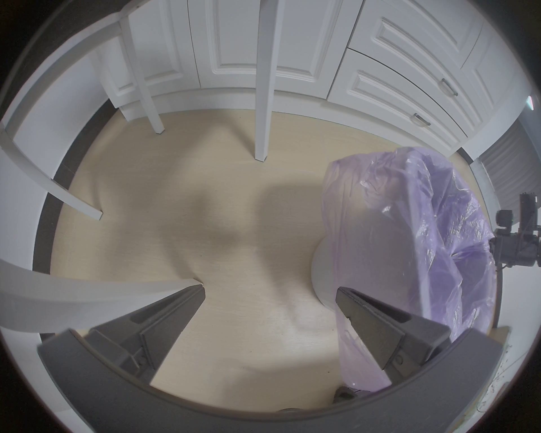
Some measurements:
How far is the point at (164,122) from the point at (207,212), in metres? 0.422 metres.
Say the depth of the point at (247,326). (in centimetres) 23.1 centimetres.
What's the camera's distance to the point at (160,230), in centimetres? 27.5 centimetres.
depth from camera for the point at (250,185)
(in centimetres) 33.3 centimetres.
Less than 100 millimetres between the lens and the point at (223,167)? No.
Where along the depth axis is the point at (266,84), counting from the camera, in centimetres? 18.1 centimetres.
